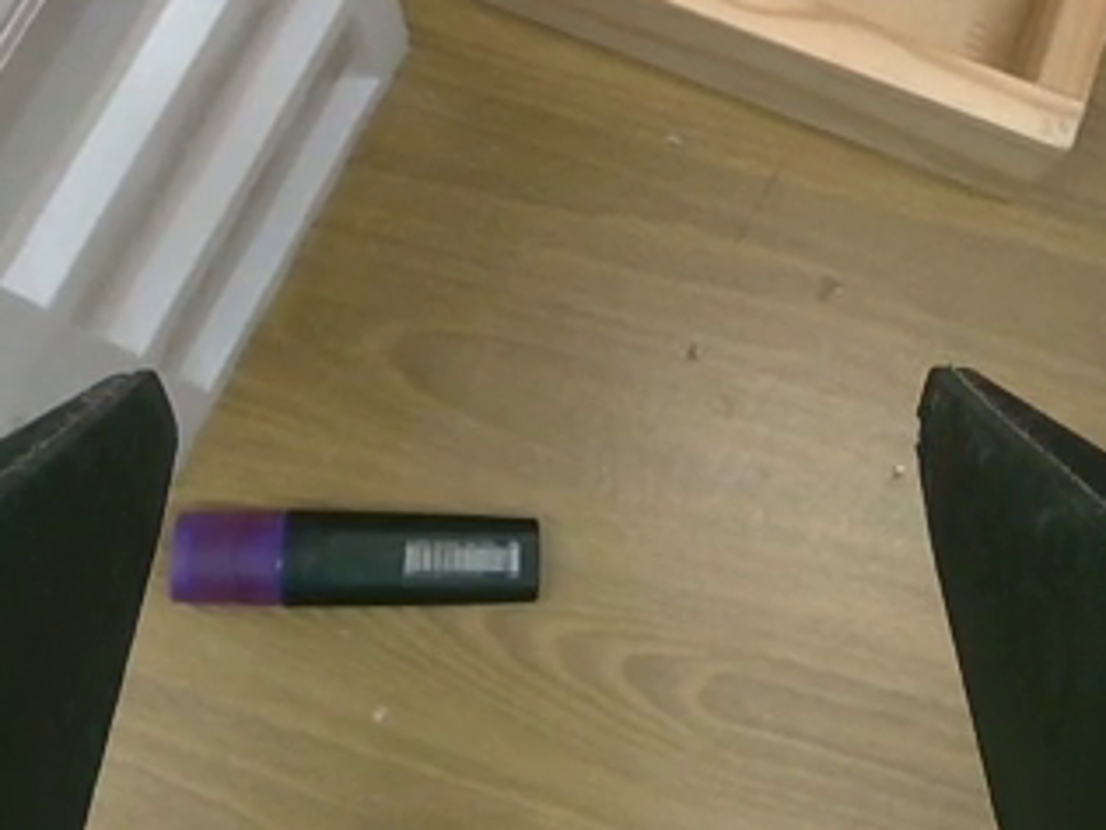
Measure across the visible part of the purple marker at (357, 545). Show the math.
Actual span: about 2.5 cm
Edge pixels: (357, 513), (357, 604)
Span in pixels = 604 - 513 = 91 px
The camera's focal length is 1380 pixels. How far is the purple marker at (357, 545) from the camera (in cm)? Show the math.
Depth = focal length * actual span / span in pixels = 1380 * 2.5 / 91 = 37.9 cm
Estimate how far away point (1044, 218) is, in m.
0.434
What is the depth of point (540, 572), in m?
0.394
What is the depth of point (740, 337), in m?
0.423
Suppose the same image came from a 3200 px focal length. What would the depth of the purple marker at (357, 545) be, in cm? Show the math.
Depth = focal length * actual span / span in pixels = 3200 * 2.5 / 91 = 87.9 cm
